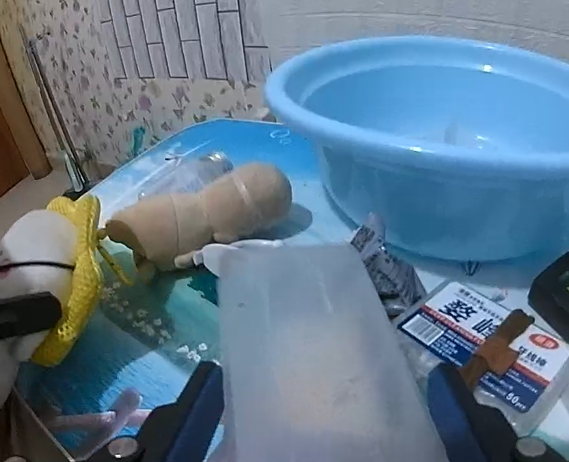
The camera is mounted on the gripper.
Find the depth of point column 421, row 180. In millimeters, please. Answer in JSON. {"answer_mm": 174}
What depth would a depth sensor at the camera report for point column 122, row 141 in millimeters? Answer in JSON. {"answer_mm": 1416}
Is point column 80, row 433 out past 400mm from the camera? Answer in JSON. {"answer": false}
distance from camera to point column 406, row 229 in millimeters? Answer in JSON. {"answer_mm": 211}
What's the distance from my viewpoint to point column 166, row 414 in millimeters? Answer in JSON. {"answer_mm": 86}
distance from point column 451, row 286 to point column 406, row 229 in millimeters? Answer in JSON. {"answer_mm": 45}
